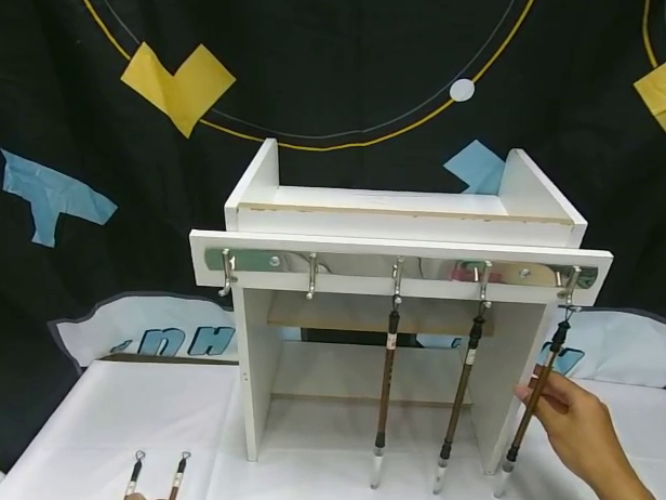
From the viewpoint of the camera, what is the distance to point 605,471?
0.47 m

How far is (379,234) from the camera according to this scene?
47.6cm

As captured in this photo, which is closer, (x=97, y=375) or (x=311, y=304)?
(x=311, y=304)

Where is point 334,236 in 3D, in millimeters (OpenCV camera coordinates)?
(2, -13, 477)

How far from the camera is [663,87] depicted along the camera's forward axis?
0.60m

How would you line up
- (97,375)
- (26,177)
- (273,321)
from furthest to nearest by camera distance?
(97,375), (273,321), (26,177)

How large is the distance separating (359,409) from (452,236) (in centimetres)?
41.4

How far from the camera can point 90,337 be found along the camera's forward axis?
824 millimetres

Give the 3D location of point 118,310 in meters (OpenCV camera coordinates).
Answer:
(-0.342, 0.109, 0.834)

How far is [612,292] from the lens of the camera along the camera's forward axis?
739 mm

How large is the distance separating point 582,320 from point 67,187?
2.483 feet

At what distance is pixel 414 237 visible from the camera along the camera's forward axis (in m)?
0.48

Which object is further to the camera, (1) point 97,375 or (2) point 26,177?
(1) point 97,375

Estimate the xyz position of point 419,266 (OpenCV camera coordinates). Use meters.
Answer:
(0.147, 0.033, 0.897)

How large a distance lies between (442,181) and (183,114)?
1.132 ft

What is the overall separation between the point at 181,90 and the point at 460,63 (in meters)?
0.33

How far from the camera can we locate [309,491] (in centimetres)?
62.6

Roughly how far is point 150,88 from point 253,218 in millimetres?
250

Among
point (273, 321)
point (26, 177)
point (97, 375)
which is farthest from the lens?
point (97, 375)

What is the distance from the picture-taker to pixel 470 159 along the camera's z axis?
69.4 centimetres

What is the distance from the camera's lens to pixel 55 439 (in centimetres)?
68.1

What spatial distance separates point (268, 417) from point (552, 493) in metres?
0.39
